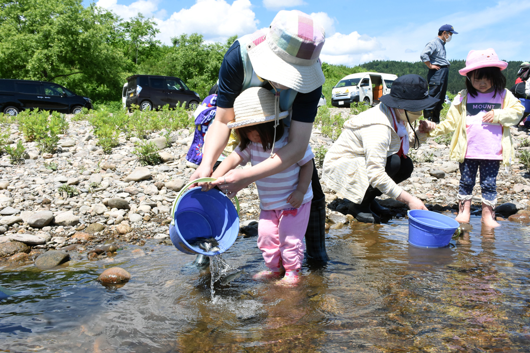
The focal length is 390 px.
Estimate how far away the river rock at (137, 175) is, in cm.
460.9
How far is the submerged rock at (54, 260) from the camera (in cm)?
290.6
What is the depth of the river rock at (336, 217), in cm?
395.5
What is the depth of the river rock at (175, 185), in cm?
441.4
